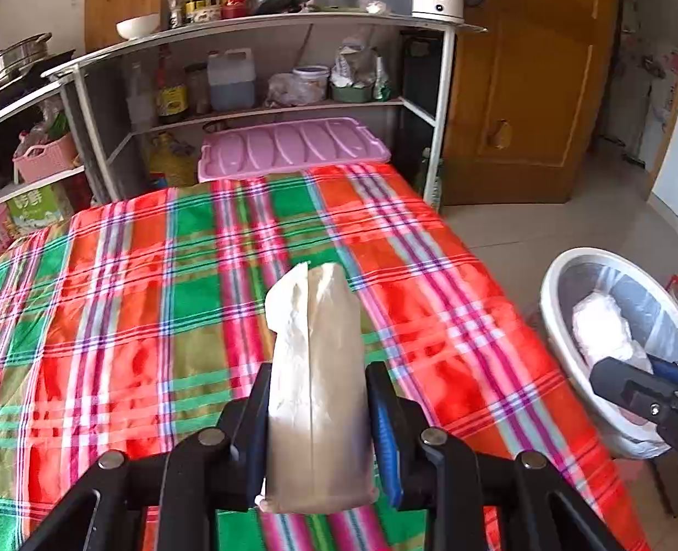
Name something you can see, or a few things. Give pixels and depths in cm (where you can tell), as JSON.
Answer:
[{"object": "open doorway", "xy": [649, 60]}, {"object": "wooden door", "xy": [534, 60], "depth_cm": 89.8}, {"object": "floor", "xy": [546, 220], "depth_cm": 129.7}]

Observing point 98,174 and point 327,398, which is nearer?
point 327,398

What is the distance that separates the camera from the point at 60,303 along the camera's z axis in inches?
9.72

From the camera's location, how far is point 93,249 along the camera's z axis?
0.970 feet

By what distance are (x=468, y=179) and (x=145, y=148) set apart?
1.242m

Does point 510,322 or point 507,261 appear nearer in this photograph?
point 510,322

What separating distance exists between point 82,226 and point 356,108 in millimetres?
1123

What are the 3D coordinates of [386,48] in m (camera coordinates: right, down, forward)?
(0.190, -0.862, 1.069)

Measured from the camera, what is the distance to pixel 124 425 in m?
0.176

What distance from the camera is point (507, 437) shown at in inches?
7.17

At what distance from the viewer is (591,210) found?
4.657 ft

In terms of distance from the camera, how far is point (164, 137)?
1.031 m

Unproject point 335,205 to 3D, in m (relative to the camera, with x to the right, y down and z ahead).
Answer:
(-0.003, -0.075, 0.356)

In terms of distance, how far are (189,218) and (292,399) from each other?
0.976 feet

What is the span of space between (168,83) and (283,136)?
441 millimetres

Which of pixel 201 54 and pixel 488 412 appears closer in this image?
pixel 488 412

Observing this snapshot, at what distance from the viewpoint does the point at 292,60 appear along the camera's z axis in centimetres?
106.2

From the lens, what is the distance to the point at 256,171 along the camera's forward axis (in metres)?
0.818
